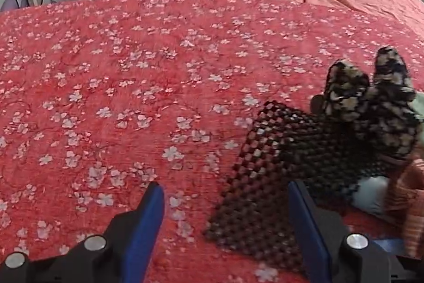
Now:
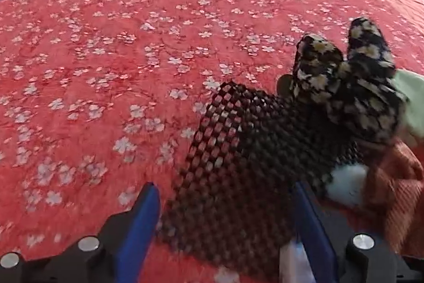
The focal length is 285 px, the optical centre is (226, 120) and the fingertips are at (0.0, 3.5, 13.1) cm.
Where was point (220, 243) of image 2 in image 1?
[261, 242]
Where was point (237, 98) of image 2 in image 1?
[279, 115]
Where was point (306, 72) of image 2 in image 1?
[339, 94]
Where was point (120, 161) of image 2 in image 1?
[169, 168]
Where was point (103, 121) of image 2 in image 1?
[151, 131]
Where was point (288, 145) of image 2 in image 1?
[322, 158]
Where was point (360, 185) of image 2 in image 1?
[381, 195]
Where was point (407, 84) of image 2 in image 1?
out of view
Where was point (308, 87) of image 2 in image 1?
[339, 108]
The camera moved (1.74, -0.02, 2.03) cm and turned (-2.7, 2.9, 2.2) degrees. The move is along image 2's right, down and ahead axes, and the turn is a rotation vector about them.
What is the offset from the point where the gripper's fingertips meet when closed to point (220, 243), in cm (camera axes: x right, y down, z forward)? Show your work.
Match in image 1: (261, 242)
Lens distortion: too large to triangulate
Depth by eye: about 13.2 cm
Right of the camera: about -0.3 cm
Down from the camera: about 6.1 cm
From the fingertips = (right, down, depth) - fingertips = (-0.3, 6.1, 13.2) - (0.0, 3.5, 13.1) = (-0.3, 2.6, 0.1) cm
Between the fingers? no
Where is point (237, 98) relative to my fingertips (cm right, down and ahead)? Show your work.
Match in image 1: (279, 115)
Lens distortion: small
With the camera's turn undone = (279, 115) rotated by (2.7, -2.9, -2.2) degrees = (264, 100)
Shift in x = 264 - 237 = 27 px
Pixels from centre = 264 - 226 = 38 px
Depth = (focal length * move right - pixels from centre * move ahead) / shift = (285 * 1.74 - 38 * 2.03) / 27 = (495.9 - 77.14) / 27 = 418.76 / 27 = 15.5 cm
Right of the camera = (x - centre x) * depth / focal length = (237 - 226) * 15.5 / 285 = 0.6 cm
Down from the camera = (y - centre y) * depth / focal length = (98 - 120) * 15.5 / 285 = -1.2 cm
From the fingertips = (right, down, depth) - fingertips = (0.6, -1.2, 15.5) - (0.0, 3.5, 13.1) = (0.6, -4.7, 2.4) cm
Between the fingers? no
